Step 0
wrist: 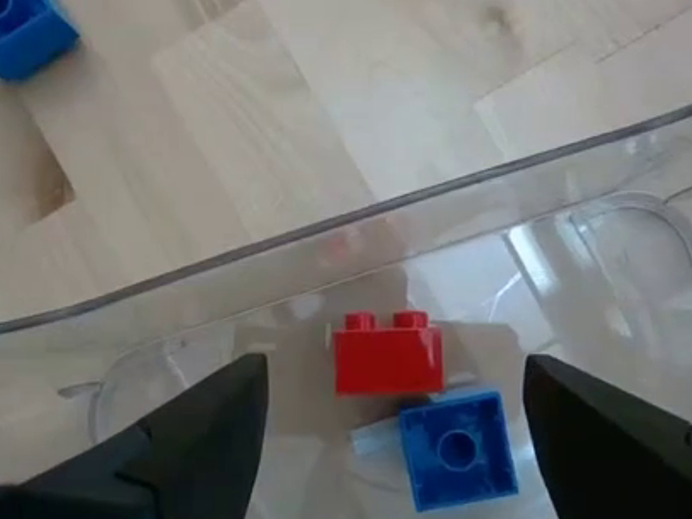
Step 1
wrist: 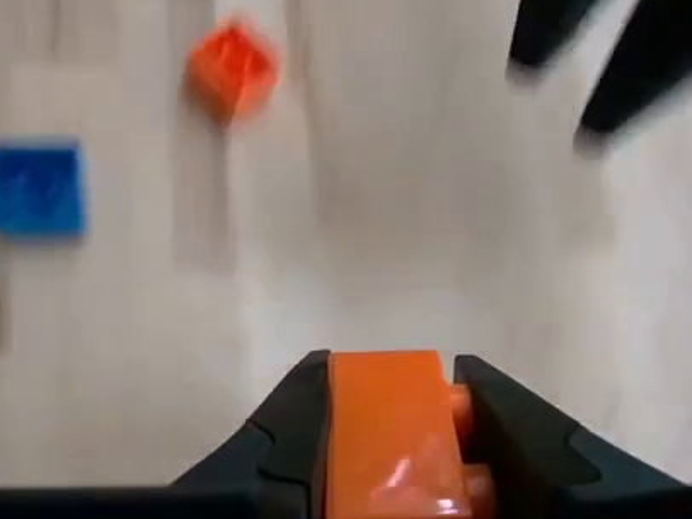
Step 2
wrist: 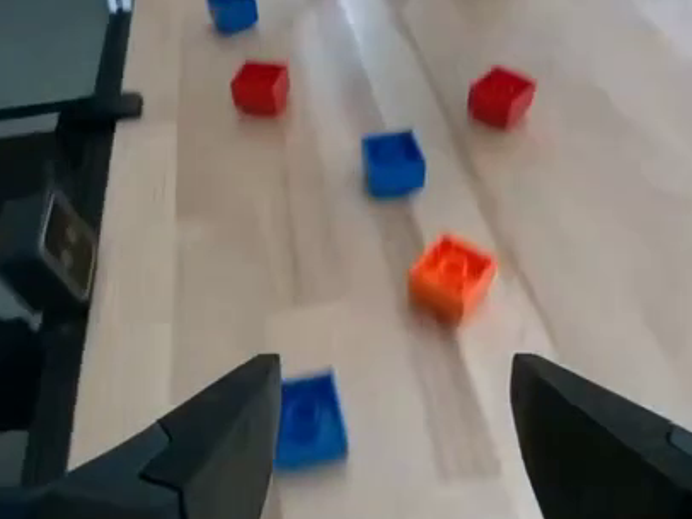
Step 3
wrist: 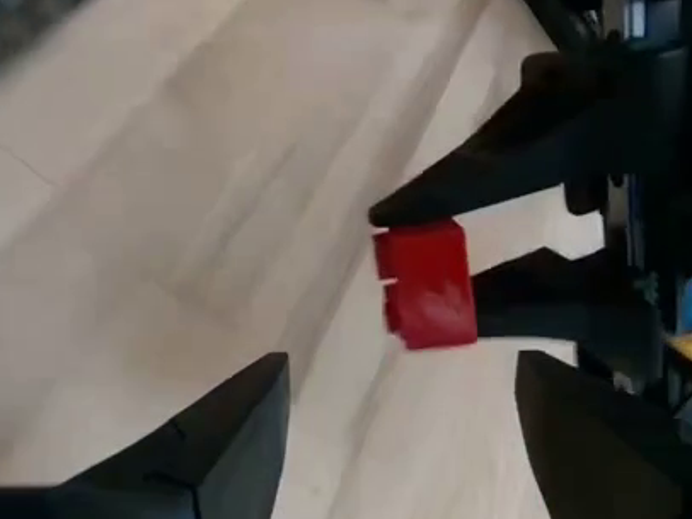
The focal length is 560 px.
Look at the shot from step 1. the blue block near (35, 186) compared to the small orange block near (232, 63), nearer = The blue block.
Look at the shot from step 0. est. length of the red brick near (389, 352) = 3 cm.
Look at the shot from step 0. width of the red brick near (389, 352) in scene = 2 cm.
